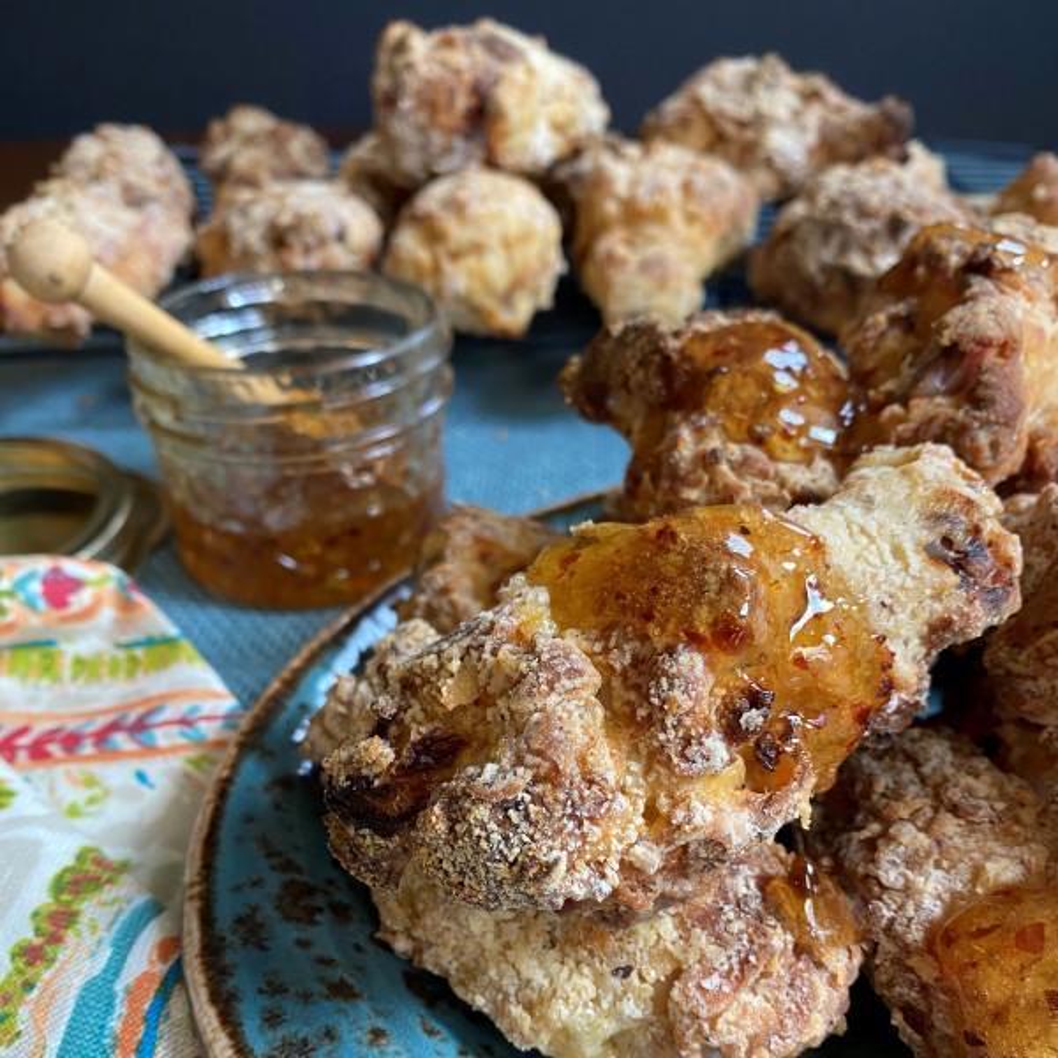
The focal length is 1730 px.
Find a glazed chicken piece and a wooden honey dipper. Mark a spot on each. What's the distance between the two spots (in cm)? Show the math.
Glazed chicken piece: at (662, 692), depth ≈ 20.7 cm
Wooden honey dipper: at (101, 293), depth ≈ 33.2 cm
Difference across the image ≈ 11.8 cm
Depth difference = 33.2 − 20.7 = 12.5 cm
Straight-line distance = √(difference across the image² + depth difference²) = √(11.8² + 12.5²) = 17.2 cm
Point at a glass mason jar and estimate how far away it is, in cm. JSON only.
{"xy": [302, 434], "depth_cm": 35.5}
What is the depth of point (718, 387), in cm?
25.6
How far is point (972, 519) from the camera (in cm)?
22.0
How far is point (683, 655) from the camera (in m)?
0.208
